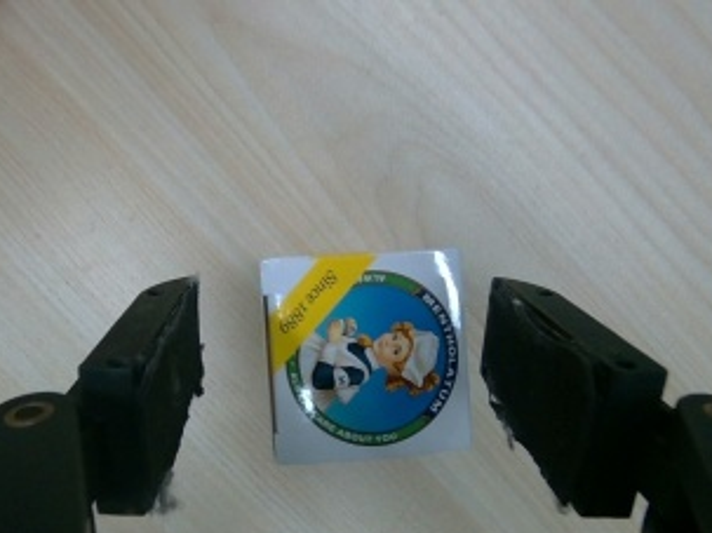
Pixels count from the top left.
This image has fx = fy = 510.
- To bring the wood grain to the box seen at (363, 311), should the robot move it toward the left or the right side of the image?
- right
- Picture-wise, does getting the box seen at (363, 311) to the wood grain require moving it down or up?
- up
- Estimate the width of the box seen at (363, 311): is it below 10 centimetres? (Y/N)
- Y
